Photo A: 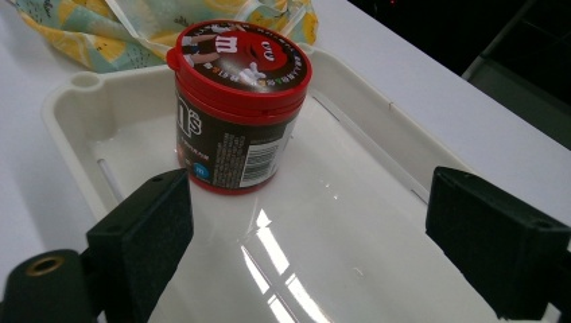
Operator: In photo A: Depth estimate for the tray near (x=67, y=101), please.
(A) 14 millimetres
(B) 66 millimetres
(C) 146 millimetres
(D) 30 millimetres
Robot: C
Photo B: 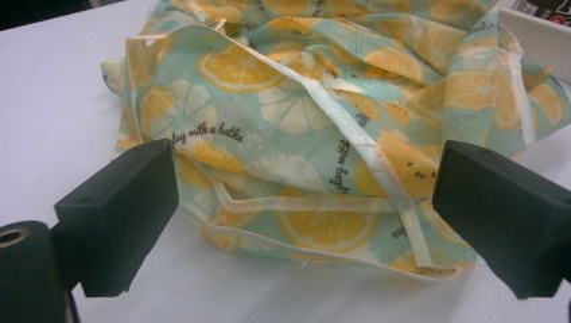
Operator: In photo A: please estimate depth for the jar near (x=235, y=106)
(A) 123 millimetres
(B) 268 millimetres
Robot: A
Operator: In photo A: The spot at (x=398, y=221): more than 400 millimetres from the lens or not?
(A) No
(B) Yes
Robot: A
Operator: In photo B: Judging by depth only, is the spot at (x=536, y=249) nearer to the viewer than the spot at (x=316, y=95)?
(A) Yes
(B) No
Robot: A
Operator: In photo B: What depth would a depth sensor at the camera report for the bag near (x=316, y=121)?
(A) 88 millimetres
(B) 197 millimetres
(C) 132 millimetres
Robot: C
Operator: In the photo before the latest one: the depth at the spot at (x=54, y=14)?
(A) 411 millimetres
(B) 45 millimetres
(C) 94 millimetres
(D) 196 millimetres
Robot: D
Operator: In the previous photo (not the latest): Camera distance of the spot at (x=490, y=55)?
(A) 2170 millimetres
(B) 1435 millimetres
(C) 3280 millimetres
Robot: B
